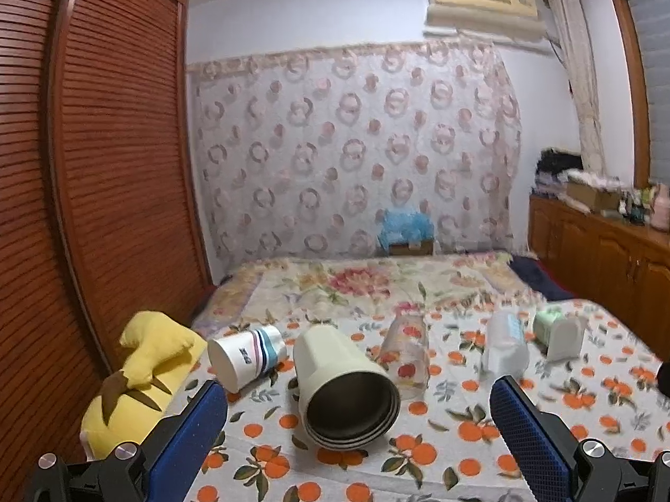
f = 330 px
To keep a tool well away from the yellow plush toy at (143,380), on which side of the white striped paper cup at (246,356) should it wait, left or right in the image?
Right.
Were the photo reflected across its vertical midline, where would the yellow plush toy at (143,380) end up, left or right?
Right.
